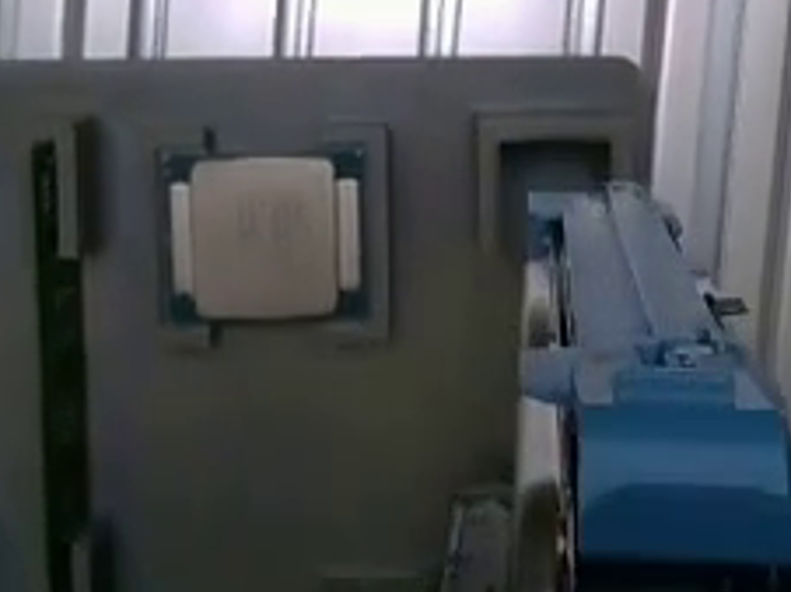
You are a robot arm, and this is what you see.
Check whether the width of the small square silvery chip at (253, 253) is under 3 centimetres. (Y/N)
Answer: N
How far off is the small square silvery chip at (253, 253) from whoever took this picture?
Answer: 36.0 centimetres
